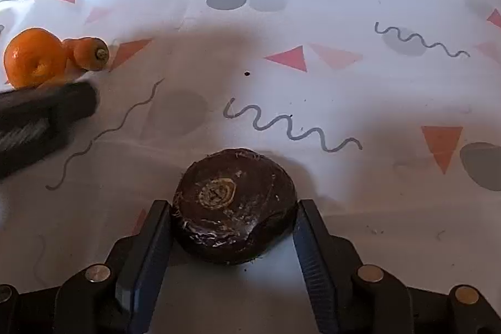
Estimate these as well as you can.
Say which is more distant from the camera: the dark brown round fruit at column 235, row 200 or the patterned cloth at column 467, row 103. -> patterned cloth
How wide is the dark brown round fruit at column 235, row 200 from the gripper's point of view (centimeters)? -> 4.3
